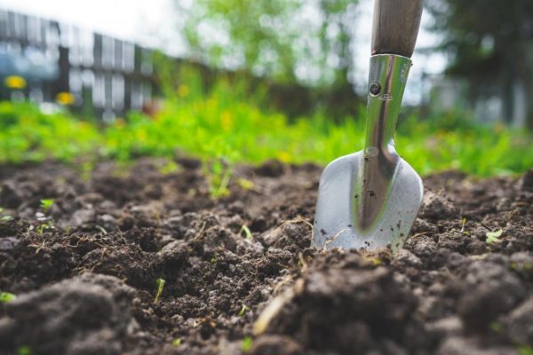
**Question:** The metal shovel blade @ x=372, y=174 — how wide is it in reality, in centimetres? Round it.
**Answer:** ~7 centimetres

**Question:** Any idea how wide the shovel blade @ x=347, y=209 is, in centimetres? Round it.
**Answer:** ~8 centimetres

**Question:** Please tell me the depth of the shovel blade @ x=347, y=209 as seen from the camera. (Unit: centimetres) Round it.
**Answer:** ~43 centimetres

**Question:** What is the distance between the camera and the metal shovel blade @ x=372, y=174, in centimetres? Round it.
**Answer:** ~42 centimetres

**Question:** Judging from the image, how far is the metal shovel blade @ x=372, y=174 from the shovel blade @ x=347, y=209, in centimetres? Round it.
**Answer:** ~3 centimetres

